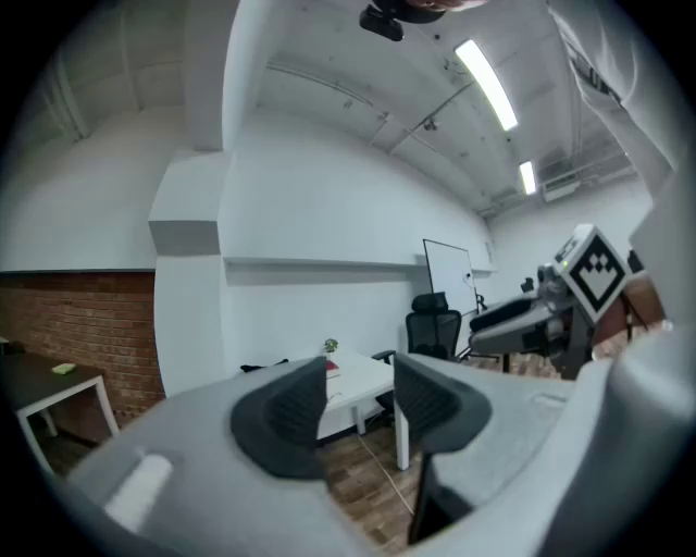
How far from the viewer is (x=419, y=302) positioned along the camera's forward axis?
135.7cm

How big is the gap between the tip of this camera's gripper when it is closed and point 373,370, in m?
0.856

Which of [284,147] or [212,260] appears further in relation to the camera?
[284,147]

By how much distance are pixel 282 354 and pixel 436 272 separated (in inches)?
58.28

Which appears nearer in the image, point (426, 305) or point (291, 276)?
point (291, 276)

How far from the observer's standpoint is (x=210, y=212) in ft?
2.085

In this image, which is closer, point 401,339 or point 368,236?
point 368,236

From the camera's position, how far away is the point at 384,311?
4.763 feet

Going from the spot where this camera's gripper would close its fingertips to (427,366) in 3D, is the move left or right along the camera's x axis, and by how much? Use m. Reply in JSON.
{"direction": "right", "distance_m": 0.029}

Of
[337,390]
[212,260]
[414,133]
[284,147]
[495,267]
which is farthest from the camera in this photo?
[495,267]

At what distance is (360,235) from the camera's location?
1.286 meters

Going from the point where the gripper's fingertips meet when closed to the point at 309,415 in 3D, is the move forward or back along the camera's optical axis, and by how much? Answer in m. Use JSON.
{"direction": "back", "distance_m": 0.037}

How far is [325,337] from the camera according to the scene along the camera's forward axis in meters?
1.148

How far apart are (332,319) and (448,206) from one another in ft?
8.265

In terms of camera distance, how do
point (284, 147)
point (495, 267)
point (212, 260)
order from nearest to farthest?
point (212, 260), point (284, 147), point (495, 267)

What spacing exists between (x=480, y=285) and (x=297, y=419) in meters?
3.564

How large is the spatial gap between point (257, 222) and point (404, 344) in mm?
1594

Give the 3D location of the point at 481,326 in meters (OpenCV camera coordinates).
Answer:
(0.191, 0.074, 0.203)

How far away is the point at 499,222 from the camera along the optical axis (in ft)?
10.427

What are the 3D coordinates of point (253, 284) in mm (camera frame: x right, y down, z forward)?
(-643, 47, 975)

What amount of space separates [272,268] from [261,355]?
579mm

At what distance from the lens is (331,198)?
121.8 centimetres

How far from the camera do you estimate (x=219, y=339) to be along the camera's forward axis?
26.72 inches

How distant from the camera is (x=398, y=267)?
163.9cm

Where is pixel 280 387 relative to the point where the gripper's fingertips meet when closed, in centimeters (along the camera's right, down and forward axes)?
(-3.8, -0.7, -5.2)

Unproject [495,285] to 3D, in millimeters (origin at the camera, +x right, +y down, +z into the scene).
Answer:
(3430, 201, 3220)

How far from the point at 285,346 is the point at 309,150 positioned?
158.4 cm
